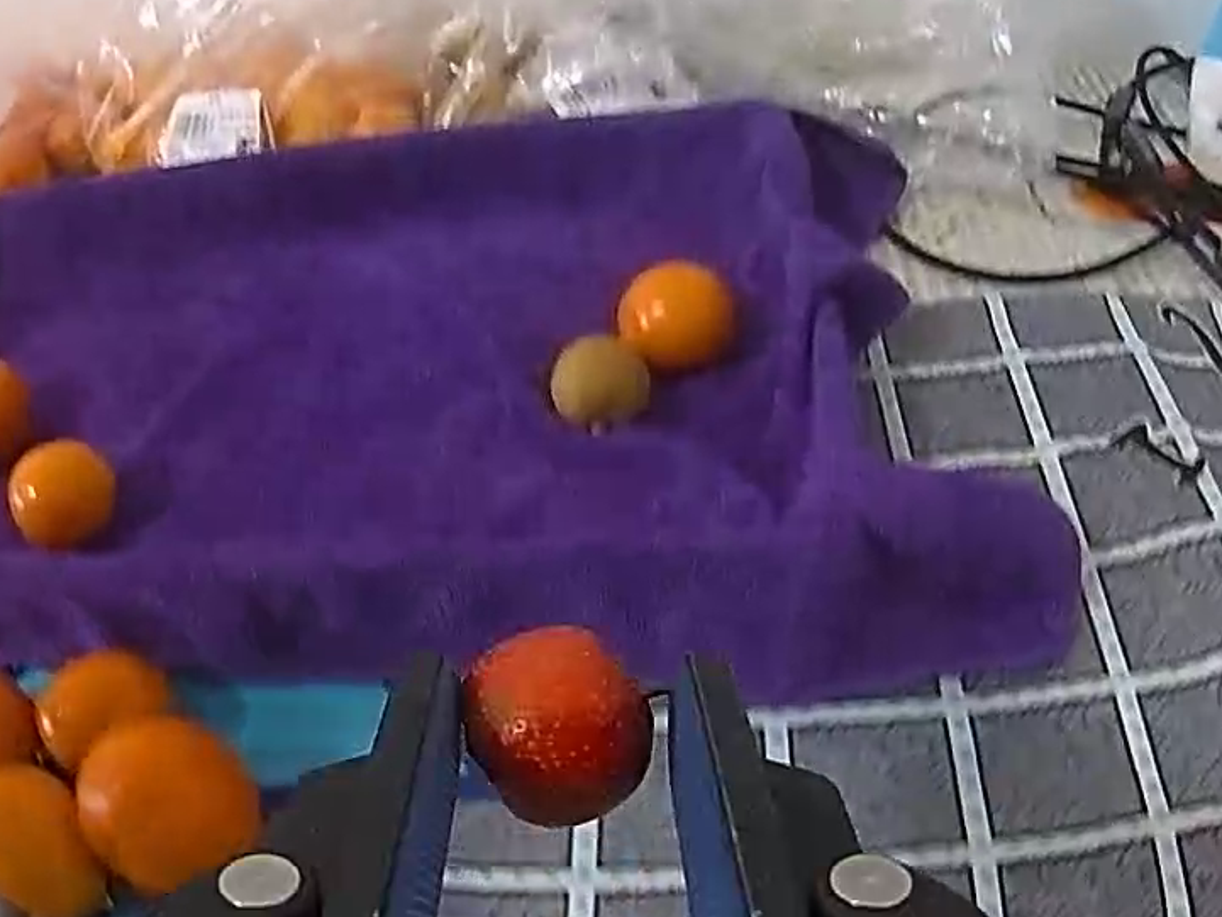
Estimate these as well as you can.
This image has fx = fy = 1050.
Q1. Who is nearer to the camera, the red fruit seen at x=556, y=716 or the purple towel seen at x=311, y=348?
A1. the red fruit

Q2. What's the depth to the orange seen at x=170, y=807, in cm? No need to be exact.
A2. 20 centimeters

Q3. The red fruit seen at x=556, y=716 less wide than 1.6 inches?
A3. yes

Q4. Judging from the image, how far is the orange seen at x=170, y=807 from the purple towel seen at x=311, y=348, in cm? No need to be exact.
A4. 18 centimeters

